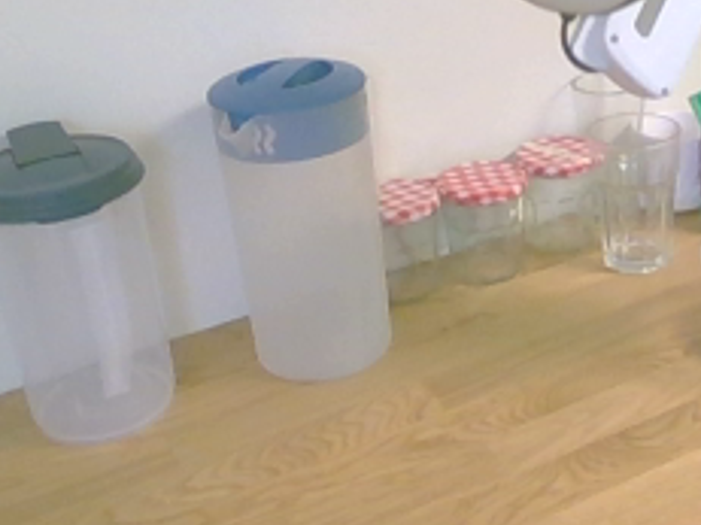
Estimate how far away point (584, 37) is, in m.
0.77
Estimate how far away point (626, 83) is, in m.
0.79
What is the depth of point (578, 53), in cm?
76.7
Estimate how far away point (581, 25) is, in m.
0.76
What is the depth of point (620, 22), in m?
0.76
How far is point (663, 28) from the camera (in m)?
0.78
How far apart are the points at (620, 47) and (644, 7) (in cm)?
3.2
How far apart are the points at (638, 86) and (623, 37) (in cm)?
3.5
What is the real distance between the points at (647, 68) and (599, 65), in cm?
3.1
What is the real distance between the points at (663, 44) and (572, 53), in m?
0.06
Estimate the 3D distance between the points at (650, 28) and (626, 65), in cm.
2.9
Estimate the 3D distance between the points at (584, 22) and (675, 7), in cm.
6.4
